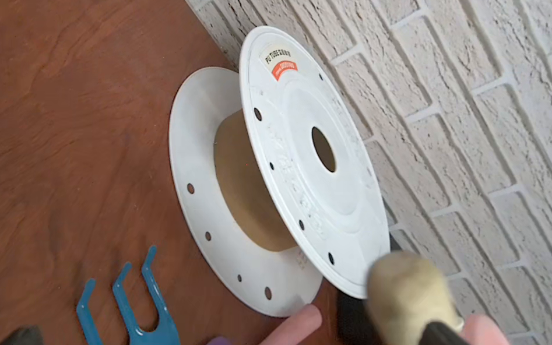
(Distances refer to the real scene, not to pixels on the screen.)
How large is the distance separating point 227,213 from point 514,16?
41.5cm

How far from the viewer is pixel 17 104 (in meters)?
0.270

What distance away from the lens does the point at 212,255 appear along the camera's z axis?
39.1 centimetres

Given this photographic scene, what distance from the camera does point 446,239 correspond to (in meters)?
0.712

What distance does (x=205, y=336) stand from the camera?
0.358 meters

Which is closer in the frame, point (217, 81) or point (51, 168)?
point (51, 168)

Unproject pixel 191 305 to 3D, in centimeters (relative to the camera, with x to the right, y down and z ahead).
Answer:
(-7.6, 10.7, 35.4)

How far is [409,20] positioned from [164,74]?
1.066ft

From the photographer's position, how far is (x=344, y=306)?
54.8cm

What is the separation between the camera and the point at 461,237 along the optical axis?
705 millimetres

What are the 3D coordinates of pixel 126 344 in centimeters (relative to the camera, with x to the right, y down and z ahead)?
(-11.0, 11.5, 29.2)

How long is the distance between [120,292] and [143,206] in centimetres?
7.2

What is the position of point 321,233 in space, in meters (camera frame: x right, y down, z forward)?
(0.039, 0.050, 0.381)

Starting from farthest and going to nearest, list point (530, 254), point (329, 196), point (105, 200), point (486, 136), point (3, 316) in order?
point (530, 254)
point (486, 136)
point (329, 196)
point (105, 200)
point (3, 316)

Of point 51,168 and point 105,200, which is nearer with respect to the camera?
point 51,168

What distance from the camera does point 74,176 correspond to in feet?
0.962

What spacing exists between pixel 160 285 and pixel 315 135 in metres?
0.227

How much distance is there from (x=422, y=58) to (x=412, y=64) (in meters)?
0.014

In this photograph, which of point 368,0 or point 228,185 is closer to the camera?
point 228,185

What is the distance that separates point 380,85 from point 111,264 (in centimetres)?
42.7

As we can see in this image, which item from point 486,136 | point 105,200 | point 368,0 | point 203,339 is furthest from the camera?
point 486,136

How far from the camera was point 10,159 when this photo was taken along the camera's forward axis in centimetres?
25.6

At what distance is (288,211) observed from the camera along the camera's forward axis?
0.342m
